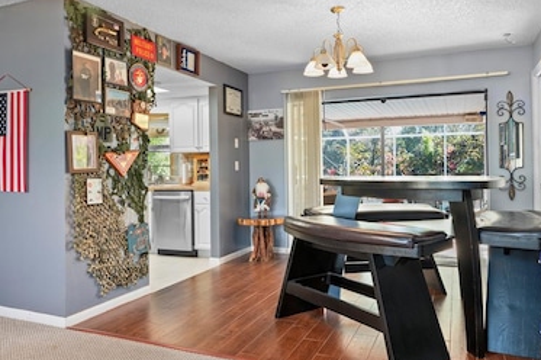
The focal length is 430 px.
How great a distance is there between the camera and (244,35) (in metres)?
4.20

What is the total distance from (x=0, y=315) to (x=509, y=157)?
5021 mm

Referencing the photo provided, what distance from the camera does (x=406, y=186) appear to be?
253 centimetres

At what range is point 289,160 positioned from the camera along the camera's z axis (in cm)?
559

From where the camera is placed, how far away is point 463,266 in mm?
2500

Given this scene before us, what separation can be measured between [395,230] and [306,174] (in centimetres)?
314

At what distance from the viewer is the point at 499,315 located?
2.59 metres

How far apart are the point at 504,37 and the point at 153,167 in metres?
4.87

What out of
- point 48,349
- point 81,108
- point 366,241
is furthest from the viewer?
point 81,108

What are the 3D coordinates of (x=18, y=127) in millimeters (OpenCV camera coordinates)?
(-1915, -408, 3384)

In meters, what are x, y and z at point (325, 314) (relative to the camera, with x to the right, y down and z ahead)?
(0.43, 1.03, 3.34)

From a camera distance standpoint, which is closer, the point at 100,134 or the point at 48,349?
the point at 48,349

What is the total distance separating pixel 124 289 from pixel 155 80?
2.34 metres

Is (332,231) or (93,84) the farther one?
(93,84)

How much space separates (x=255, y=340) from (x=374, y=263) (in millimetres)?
1006

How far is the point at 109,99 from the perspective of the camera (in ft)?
11.8

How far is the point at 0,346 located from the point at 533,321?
131 inches

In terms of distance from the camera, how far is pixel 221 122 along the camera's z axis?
17.3 feet

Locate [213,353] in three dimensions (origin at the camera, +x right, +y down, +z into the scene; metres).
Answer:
(-0.34, 1.05, 2.68)

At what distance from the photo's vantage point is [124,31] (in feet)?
12.2

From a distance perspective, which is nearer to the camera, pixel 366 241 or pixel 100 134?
pixel 366 241

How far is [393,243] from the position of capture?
2.29 meters

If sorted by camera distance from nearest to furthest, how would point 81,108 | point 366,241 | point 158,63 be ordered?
point 366,241 → point 81,108 → point 158,63
